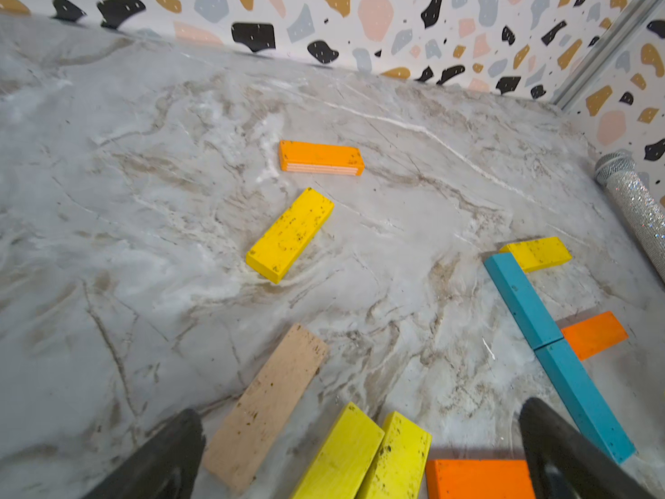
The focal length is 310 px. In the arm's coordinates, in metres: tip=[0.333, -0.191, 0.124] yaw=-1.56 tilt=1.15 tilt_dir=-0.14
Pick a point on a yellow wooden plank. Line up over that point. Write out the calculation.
Yellow wooden plank: at (326, 490)
Where the gripper would land: (290, 459)
Gap right in the picture ≈ 0.019 m
Gap up in the picture ≈ -0.014 m
Picture right, in the arm's axes = (cos(yaw), sin(yaw)) = (cos(-1.56), sin(-1.56)) = (0.011, -1.000)
Picture up, in the arm's axes = (-sin(yaw), cos(yaw)) = (1.000, 0.011)
Move = gap right × picture right + gap up × picture up = 0.019 × (0.011, -1.000) + (-0.014) × (1.000, 0.011) = (-0.014, -0.019) m
Target = tip + move = (0.333, -0.191) + (-0.014, -0.019) = (0.319, -0.210) m
Length of the move = √((-0.014)² + (-0.019)²) = 0.024 m
Lined up already (within 0.02 m)? 0.024 ≥ 0.02, so no
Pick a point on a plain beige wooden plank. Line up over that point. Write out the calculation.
Plain beige wooden plank: at (241, 443)
Where the gripper would land: (290, 459)
Gap right in the picture ≈ -0.030 m
Gap up in the picture ≈ 0.005 m
Picture right, in the arm's axes = (cos(yaw), sin(yaw)) = (cos(-1.56), sin(-1.56)) = (0.011, -1.000)
Picture up, in the arm's axes = (-sin(yaw), cos(yaw)) = (1.000, 0.011)
Move = gap right × picture right + gap up × picture up = -0.030 × (0.011, -1.000) + 0.005 × (1.000, 0.011) = (0.005, 0.030) m
Target = tip + move = (0.333, -0.191) + (0.005, 0.030) = (0.338, -0.161) m
Length of the move = √(0.005² + 0.030²) = 0.030 m
Lined up already (within 0.02 m)? 0.030 ≥ 0.02, so no
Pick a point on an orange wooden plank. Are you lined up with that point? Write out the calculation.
Orange wooden plank: at (598, 333)
Where the gripper would land: (290, 459)
Gap right in the picture ≈ 0.286 m
Gap up in the picture ≈ 0.102 m
Picture right, in the arm's axes = (cos(yaw), sin(yaw)) = (cos(-1.56), sin(-1.56)) = (0.011, -1.000)
Picture up, in the arm's axes = (-sin(yaw), cos(yaw)) = (1.000, 0.011)
Move = gap right × picture right + gap up × picture up = 0.286 × (0.011, -1.000) + 0.102 × (1.000, 0.011) = (0.105, -0.285) m
Target = tip + move = (0.333, -0.191) + (0.105, -0.285) = (0.438, -0.476) m
Length of the move = √(0.105² + (-0.285)²) = 0.304 m
Lined up (within 0.02 m)? 0.304 ≥ 0.02, so no
